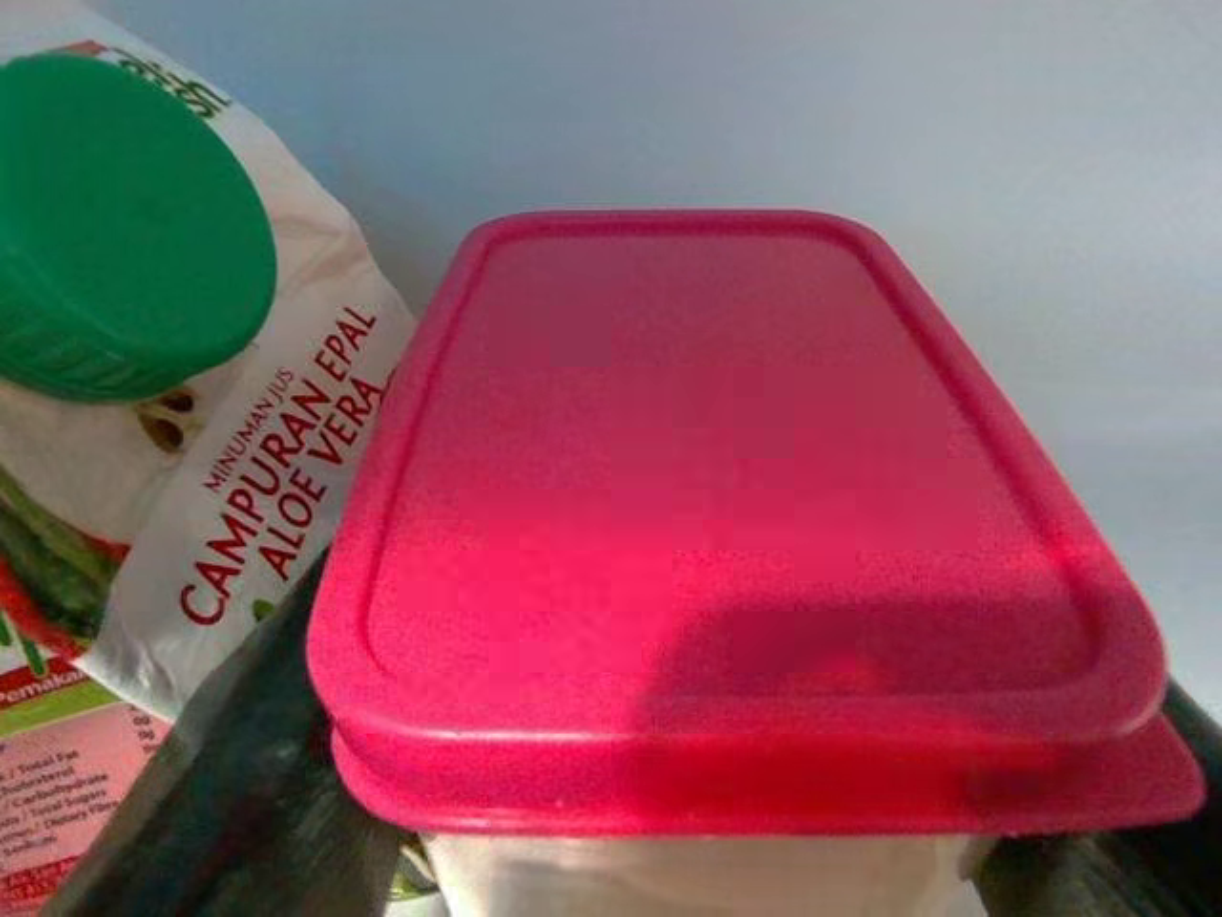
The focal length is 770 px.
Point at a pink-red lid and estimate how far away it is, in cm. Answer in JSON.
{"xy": [734, 509], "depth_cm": 6.2}
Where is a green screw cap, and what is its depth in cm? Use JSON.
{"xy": [125, 230], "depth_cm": 6.9}
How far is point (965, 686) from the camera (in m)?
0.053
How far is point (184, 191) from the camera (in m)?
0.075
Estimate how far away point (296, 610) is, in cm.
6.3
